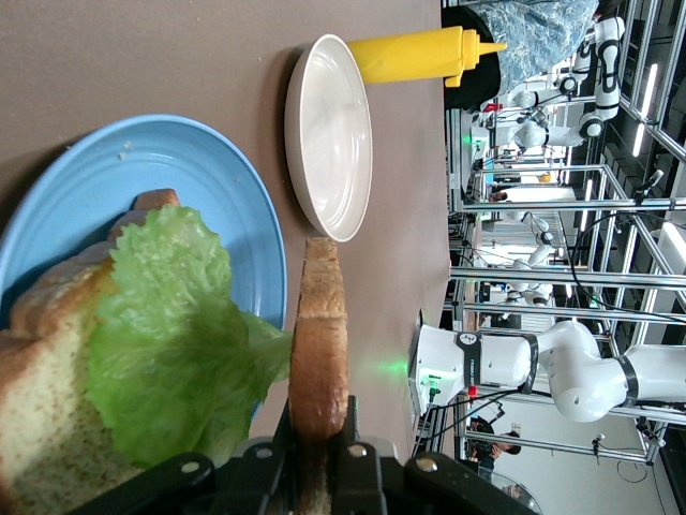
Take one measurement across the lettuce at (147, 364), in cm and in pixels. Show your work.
True size ≈ 8.0 cm
Edges: (94, 404), (231, 302)
Size in pixels = √((231 − 94)² + (404 − 302)²) = 171 px
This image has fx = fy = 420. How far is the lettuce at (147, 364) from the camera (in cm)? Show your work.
Depth = focal length × true size ÷ size in pixels = 420 × 8.0 ÷ 171 = 19.6 cm
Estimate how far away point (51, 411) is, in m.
0.139
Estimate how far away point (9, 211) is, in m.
0.165
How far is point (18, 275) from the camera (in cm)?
16.1
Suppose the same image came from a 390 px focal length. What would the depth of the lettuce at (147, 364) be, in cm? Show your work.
Depth = focal length × true size ÷ size in pixels = 390 × 8.0 ÷ 171 = 18.2 cm
